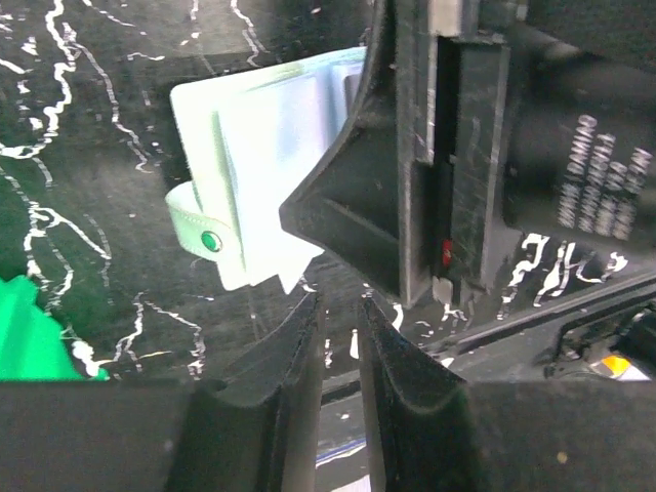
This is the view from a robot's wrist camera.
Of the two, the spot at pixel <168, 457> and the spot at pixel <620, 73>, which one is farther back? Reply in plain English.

That's the spot at pixel <620, 73>.

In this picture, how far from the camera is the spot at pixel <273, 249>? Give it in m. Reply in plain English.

That's 0.227 m.

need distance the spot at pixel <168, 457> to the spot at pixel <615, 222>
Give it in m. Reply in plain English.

approx 0.112 m

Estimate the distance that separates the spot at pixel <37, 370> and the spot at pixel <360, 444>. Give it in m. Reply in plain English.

Roughly 0.279 m.

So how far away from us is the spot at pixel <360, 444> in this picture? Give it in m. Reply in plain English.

Close to 0.387 m.

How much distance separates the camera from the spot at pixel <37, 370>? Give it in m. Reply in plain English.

Its depth is about 0.186 m.

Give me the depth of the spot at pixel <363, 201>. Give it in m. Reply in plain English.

The depth is 0.161 m.

